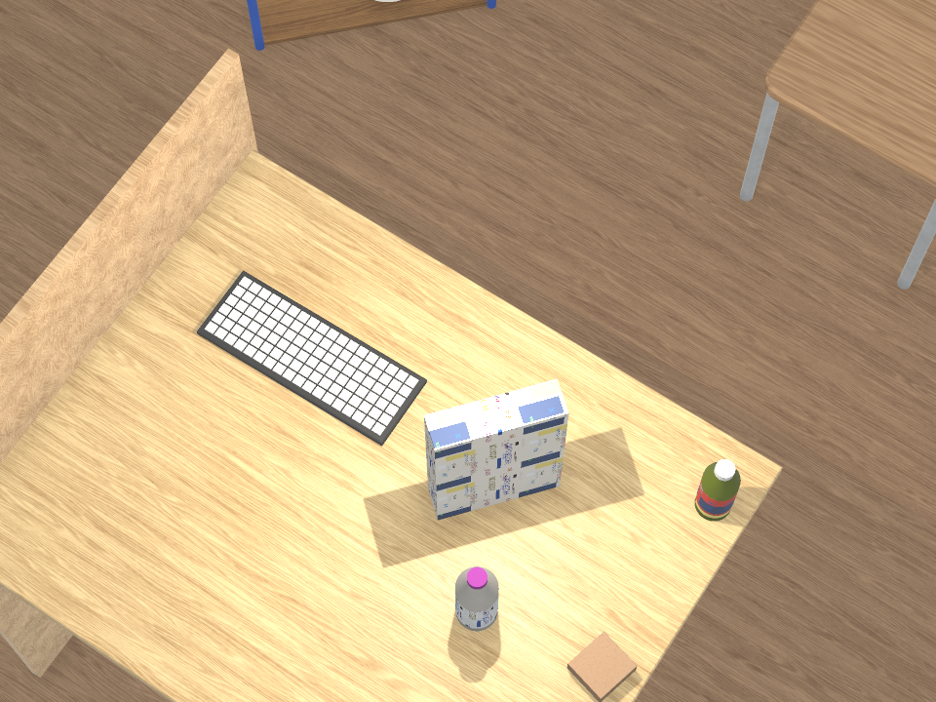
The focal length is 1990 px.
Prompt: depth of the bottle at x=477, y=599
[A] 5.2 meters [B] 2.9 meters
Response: B

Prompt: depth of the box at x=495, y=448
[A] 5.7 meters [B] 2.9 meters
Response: B

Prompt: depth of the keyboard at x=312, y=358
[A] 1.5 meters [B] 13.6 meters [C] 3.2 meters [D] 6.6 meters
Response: C

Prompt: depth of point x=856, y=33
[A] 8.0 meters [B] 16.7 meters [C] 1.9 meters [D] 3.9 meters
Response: D

